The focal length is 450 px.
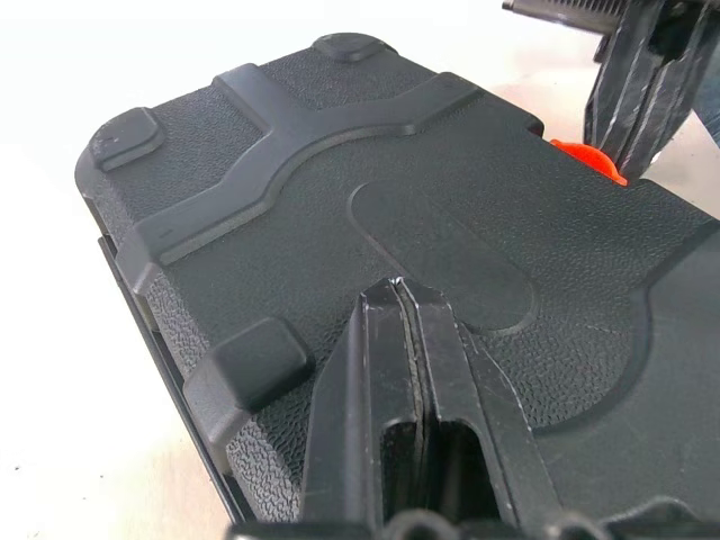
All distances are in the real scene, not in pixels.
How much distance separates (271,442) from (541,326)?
6.5cm

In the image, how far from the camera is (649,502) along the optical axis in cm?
8.2

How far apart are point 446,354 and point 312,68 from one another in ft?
0.432

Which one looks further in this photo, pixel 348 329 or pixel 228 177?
pixel 228 177

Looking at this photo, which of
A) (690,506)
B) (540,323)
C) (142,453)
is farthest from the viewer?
(142,453)

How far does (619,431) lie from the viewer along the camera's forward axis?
91mm

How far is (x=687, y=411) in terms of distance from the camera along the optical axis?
86 mm

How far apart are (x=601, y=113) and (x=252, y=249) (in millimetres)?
118

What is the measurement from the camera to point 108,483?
0.127 metres

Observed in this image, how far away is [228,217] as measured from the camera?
11.6 cm

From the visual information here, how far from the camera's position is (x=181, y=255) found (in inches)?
4.52

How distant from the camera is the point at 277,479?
8.5cm

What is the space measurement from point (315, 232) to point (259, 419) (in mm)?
49

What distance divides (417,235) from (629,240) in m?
0.057

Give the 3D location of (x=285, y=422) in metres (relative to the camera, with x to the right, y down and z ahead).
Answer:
(-0.015, 0.029, 0.086)

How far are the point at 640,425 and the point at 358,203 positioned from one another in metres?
0.088

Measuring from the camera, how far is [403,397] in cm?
6.1

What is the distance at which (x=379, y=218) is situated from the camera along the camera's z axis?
12.6 cm

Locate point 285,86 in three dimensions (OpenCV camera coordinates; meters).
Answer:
(-0.026, -0.065, 0.154)

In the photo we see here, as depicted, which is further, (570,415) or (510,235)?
(510,235)

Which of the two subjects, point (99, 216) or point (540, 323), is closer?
point (540, 323)

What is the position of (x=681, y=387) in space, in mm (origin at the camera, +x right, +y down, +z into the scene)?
(66, 24, 90)

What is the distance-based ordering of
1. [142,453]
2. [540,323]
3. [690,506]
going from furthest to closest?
[142,453] > [540,323] > [690,506]
